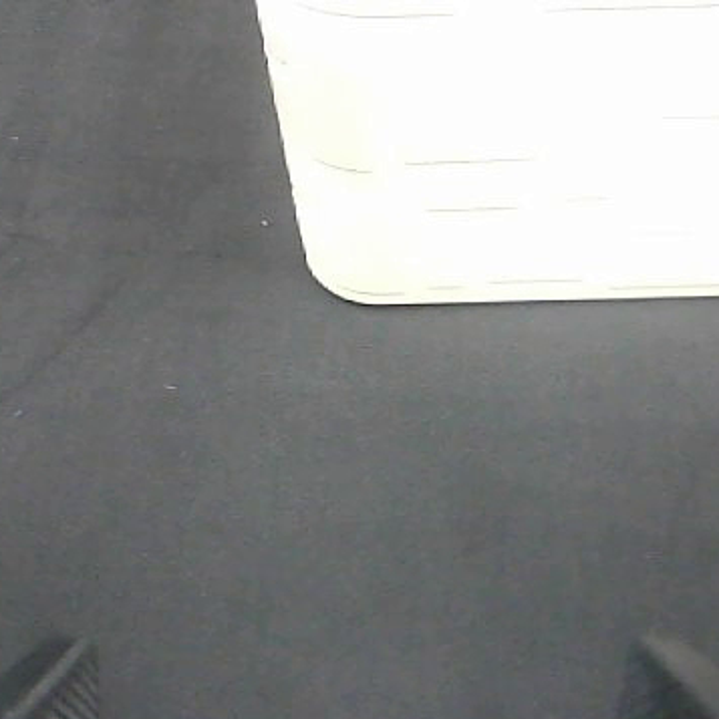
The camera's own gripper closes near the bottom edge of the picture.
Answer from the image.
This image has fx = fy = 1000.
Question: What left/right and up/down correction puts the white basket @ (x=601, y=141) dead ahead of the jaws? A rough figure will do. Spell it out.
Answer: Right by eighty-eight millimetres and up by forty-seven millimetres

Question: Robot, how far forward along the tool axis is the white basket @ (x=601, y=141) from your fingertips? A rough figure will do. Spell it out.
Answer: Two hundred fifty-six millimetres

